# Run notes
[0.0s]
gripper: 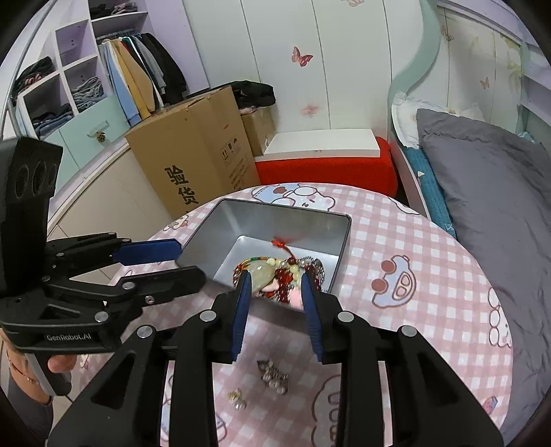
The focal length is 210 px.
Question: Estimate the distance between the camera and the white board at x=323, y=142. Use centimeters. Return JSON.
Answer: {"value_cm": 109.0}

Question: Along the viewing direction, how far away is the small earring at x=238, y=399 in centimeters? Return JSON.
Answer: {"value_cm": 13.9}

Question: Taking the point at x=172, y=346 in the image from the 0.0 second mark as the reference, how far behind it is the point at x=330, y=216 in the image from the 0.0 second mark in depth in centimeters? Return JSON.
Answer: {"value_cm": 11.9}

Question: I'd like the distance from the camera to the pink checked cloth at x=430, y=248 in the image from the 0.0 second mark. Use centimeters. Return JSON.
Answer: {"value_cm": 20.0}

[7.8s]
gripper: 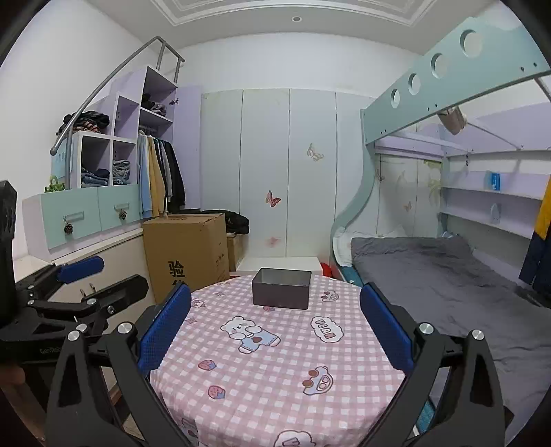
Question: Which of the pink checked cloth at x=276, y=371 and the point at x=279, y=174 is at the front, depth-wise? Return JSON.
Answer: {"value": "pink checked cloth at x=276, y=371"}

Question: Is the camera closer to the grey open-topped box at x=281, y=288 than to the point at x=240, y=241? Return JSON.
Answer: {"value": true}

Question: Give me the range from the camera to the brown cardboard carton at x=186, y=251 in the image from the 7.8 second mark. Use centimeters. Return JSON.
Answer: {"value_cm": 107.2}

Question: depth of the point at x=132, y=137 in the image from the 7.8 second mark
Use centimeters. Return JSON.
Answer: {"value_cm": 109.6}

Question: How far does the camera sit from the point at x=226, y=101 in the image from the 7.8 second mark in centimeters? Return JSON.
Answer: {"value_cm": 158.1}

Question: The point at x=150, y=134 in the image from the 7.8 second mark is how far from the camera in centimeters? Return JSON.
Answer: {"value_cm": 145.8}

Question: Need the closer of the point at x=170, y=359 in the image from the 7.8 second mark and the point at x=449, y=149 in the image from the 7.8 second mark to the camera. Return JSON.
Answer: {"value": "point at x=170, y=359 in the image from the 7.8 second mark"}

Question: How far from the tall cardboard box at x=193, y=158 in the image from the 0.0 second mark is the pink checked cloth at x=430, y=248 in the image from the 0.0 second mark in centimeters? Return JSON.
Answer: {"value_cm": 79.6}

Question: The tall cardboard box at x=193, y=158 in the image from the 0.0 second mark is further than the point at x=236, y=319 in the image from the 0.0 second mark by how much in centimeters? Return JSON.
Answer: {"value_cm": 67.3}

